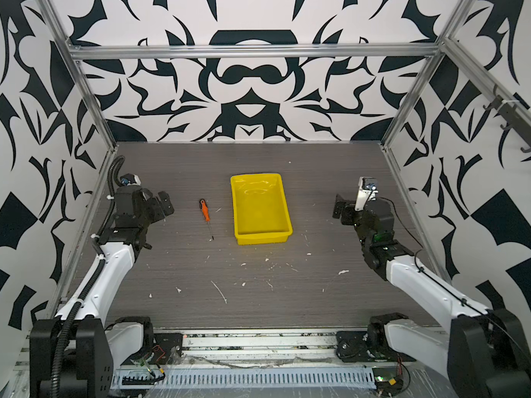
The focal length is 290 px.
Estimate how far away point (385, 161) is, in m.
1.203
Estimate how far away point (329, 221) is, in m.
0.994
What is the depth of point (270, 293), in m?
0.854
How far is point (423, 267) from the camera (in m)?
0.561
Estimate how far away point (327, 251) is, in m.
0.928
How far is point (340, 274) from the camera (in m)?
0.877
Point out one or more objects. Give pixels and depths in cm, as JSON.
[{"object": "yellow plastic bin", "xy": [261, 211], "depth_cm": 102.5}, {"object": "orange handled screwdriver", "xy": [206, 213], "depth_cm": 100.3}]
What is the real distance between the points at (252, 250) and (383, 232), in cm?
41.0
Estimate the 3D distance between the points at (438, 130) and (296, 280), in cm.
68.2
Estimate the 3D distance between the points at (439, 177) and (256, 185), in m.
0.608
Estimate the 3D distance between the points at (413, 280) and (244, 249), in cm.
49.6
